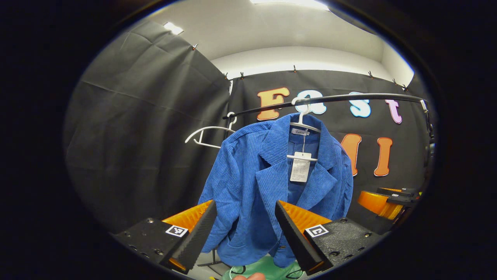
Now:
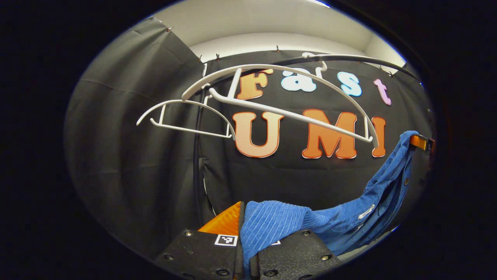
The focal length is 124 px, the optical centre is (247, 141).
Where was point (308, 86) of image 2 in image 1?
[319, 108]
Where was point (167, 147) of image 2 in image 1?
[198, 154]
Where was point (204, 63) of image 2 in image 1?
[230, 80]
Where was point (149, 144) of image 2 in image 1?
[183, 151]
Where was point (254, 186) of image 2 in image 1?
hidden
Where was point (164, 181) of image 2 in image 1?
[190, 180]
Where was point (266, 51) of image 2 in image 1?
[284, 71]
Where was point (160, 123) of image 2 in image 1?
[199, 142]
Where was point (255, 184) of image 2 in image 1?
hidden
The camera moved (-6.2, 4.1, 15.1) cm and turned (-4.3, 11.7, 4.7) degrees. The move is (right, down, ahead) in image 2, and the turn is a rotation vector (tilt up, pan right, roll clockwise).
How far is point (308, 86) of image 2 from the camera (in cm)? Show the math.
Same point in image 1: (319, 108)
Lens distortion: too large to triangulate
Depth by eye ~ 62.8 cm
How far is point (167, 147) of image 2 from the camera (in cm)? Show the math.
Same point in image 1: (198, 154)
Lens distortion: too large to triangulate
Depth by eye ~ 57.7 cm
